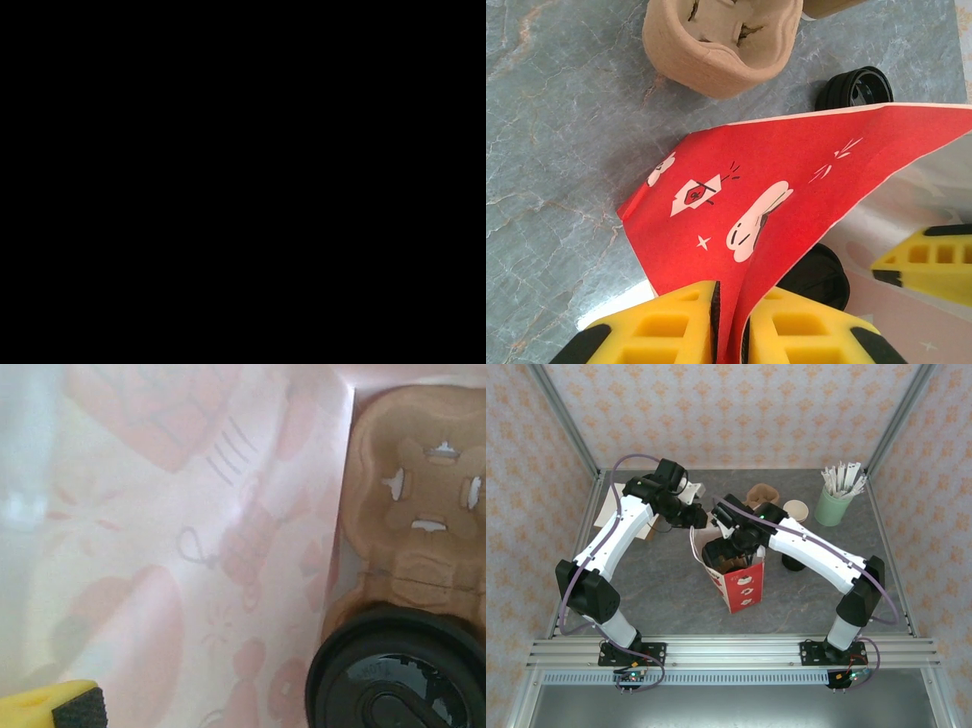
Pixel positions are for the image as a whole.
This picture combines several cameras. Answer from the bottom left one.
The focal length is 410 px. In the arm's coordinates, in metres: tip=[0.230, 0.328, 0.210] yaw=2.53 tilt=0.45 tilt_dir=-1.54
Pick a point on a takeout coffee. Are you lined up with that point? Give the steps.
Takeout coffee: pixel (404, 711)
Going straight down, the gripper lands at: (377, 582)
Gap right in the image ≈ 0.020 m
Gap up in the image ≈ -0.042 m
Image right, in the arm's axes = (cos(yaw), sin(yaw)) = (cos(2.53), sin(2.53)) = (-0.819, 0.574)
Image up, in the arm's axes = (-sin(yaw), cos(yaw)) = (-0.574, -0.819)
Move = gap right × image right + gap up × image up = 0.020 × (-0.819, 0.574) + (-0.042) × (-0.574, -0.819) = (0.008, 0.046) m
Goal = tip + move = (0.230, 0.328) + (0.008, 0.046) = (0.238, 0.374) m
Distance to move = √(0.008² + 0.046²) = 0.047 m
Lined up (within 0.02 m)? 0.047 ≥ 0.02, so no
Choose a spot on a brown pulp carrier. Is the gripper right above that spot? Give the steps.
Brown pulp carrier: pixel (441, 477)
Going straight down, the gripper lands at: (377, 582)
Gap right in the image ≈ 0.034 m
Gap up in the image ≈ 0.061 m
Image right, in the arm's axes = (cos(yaw), sin(yaw)) = (cos(2.53), sin(2.53)) = (-0.819, 0.574)
Image up, in the arm's axes = (-sin(yaw), cos(yaw)) = (-0.574, -0.819)
Move = gap right × image right + gap up × image up = 0.034 × (-0.819, 0.574) + 0.061 × (-0.574, -0.819) = (-0.063, -0.030) m
Goal = tip + move = (0.230, 0.328) + (-0.063, -0.030) = (0.167, 0.298) m
Distance to move = √((-0.063)² + (-0.030)²) = 0.070 m
Lined up (within 0.02 m)? 0.070 ≥ 0.02, so no
